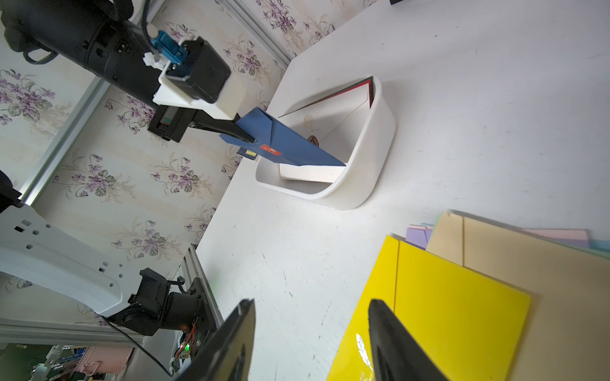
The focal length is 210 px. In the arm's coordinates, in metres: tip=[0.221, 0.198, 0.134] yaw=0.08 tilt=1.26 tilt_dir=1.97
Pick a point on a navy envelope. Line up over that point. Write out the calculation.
Navy envelope: pixel (290, 145)
Going straight down, the gripper lands at: (424, 337)
Gap right in the image ≈ -0.069 m
Gap up in the image ≈ 0.188 m
Image right, in the arm's axes = (cos(yaw), sin(yaw)) = (cos(0.08), sin(0.08)) = (0.997, 0.080)
Image up, in the arm's axes = (-sin(yaw), cos(yaw)) = (-0.080, 0.997)
Move = gap right · image right + gap up · image up = -0.069 · (0.997, 0.080) + 0.188 · (-0.080, 0.997) = (-0.084, 0.182) m
Goal = tip + move = (0.221, 0.198) + (-0.084, 0.182) = (0.137, 0.380) m
Length of the move = √((-0.084)² + 0.182²) = 0.200 m
Already lined up (within 0.02 m)? 0.200 ≥ 0.02, so no
